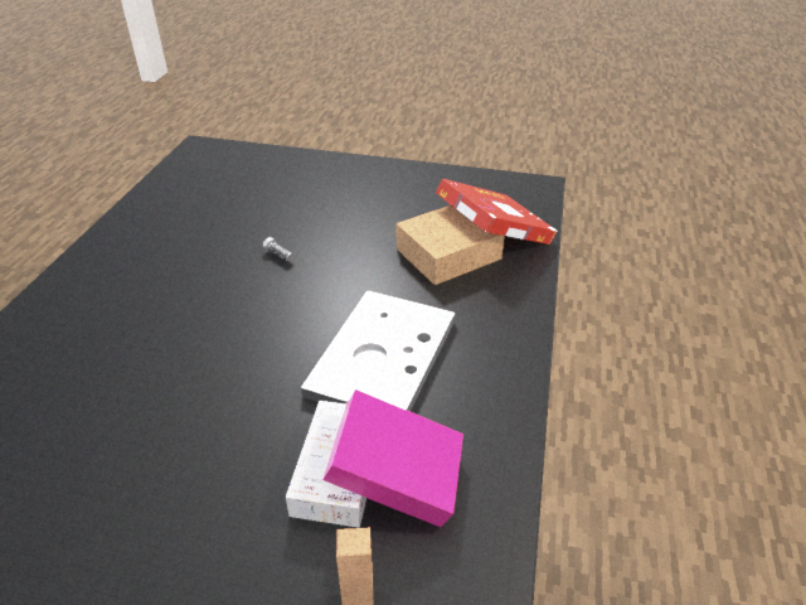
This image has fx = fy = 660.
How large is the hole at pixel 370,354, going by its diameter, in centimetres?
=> 3.6
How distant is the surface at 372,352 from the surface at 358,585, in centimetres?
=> 27.5
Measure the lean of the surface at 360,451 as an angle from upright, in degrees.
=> 67
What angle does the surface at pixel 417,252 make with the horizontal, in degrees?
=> 89
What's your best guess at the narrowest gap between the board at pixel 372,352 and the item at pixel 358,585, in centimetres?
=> 16.0
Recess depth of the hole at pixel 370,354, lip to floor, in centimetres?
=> 0.6
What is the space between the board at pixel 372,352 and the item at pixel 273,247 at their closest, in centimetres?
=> 12.2
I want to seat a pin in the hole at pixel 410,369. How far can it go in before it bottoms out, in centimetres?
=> 1.2
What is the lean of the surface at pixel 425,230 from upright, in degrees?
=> 90
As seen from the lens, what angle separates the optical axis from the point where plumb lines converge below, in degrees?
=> 50
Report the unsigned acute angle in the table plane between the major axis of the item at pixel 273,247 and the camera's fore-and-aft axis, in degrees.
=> 48
